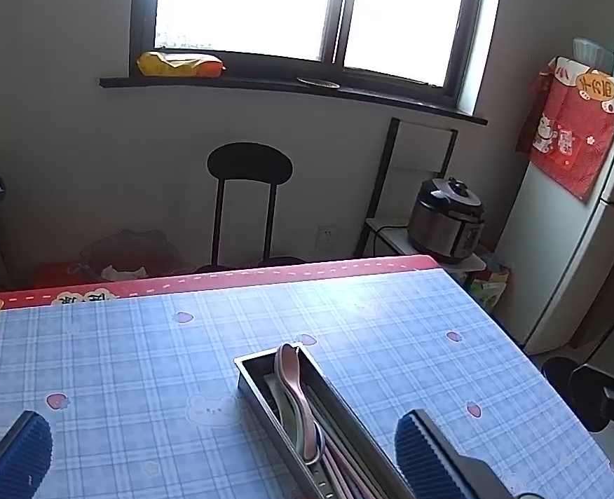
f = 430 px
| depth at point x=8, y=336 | 0.5 meters |
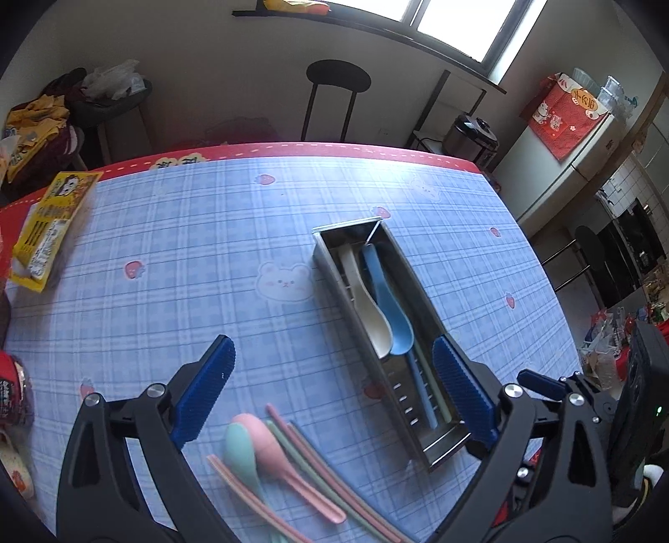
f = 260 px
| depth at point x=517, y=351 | 0.3 meters |
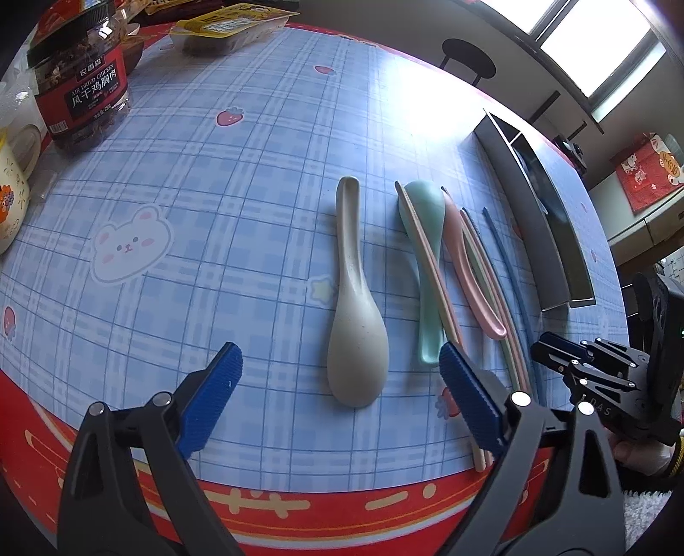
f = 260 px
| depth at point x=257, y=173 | 0.2 meters |
